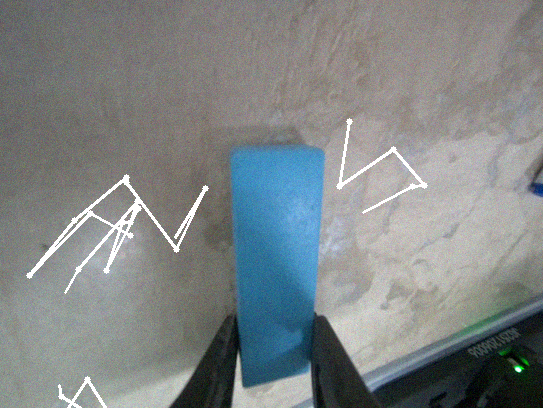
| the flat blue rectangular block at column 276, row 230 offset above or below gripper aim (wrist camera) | 5cm up |
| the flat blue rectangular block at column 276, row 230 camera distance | 7cm |
